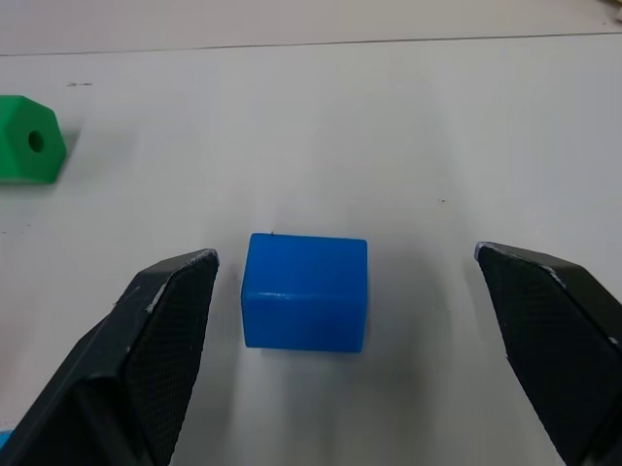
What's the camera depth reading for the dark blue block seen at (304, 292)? 3.4 in.
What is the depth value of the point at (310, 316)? 3.5 in.
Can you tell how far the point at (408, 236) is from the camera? 4.9 in.
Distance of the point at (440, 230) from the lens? 4.9 in.
